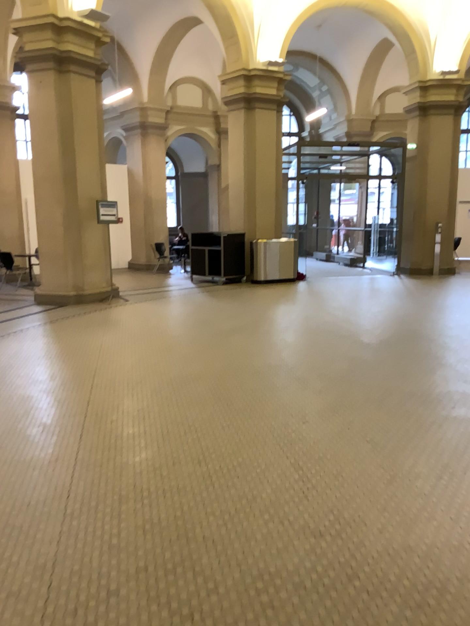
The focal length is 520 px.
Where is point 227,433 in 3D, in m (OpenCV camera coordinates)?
(-0.06, 0.85, 3.62)

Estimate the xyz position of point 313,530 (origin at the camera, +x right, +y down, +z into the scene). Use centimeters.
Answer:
(37, 106, 249)

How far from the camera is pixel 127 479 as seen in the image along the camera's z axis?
9.84 ft

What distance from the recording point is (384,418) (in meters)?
3.85

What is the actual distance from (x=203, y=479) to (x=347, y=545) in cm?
93

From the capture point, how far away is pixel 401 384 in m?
4.59

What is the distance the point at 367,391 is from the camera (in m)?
4.42

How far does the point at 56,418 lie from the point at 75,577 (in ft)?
6.14

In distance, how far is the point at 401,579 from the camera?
2.15 meters

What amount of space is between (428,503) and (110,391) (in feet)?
9.01

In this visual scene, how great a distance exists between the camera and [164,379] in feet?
15.7

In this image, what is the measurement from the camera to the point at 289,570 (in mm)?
2213

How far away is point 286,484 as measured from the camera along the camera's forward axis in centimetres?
292

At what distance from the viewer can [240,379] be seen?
4793mm

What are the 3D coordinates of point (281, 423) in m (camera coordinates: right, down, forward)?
(0.33, 0.82, 3.78)

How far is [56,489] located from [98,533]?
1.78ft

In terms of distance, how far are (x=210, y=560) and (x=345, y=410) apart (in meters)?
2.00
